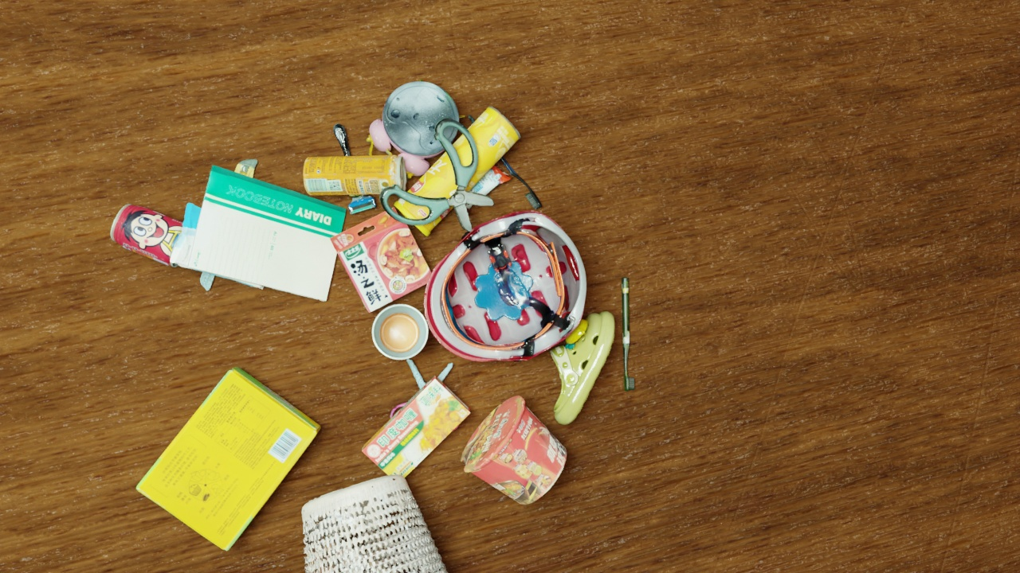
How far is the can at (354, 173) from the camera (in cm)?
109.7
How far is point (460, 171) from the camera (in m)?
1.063
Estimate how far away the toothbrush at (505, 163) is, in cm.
118.2
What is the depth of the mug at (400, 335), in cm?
108.2
